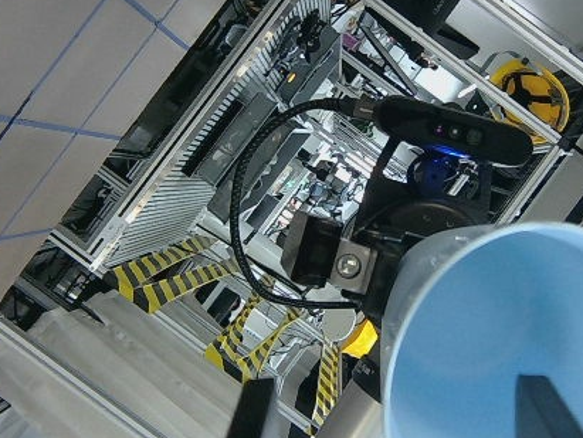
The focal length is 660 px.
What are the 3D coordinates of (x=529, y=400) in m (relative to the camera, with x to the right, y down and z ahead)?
(0.059, 0.045, 0.161)

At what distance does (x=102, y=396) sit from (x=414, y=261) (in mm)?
1454

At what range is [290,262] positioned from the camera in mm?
302

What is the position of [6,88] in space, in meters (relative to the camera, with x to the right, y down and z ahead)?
(-0.374, -0.173, 0.890)

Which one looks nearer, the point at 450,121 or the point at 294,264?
the point at 294,264

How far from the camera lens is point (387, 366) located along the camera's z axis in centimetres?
21.2

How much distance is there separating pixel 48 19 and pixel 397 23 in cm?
125.5

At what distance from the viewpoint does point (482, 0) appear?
4.270 feet

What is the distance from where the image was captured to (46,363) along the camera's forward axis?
1531 mm

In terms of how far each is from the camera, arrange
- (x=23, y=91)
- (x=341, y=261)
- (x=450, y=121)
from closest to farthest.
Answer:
(x=341, y=261)
(x=450, y=121)
(x=23, y=91)

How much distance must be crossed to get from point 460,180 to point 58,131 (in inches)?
35.25

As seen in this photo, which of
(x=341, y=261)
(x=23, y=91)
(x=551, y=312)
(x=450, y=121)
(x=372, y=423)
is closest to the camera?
(x=551, y=312)

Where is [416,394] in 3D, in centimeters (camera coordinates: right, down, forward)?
(5.0, 7.0, 26.6)

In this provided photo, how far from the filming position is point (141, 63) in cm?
123.4

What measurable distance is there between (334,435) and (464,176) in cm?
31.0

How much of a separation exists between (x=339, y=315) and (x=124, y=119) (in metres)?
0.962

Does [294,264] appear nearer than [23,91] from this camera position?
Yes

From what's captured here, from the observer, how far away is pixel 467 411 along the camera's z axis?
0.864 feet

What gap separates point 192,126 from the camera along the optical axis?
2009 mm

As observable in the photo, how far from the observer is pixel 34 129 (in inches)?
41.32

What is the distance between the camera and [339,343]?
1.971ft
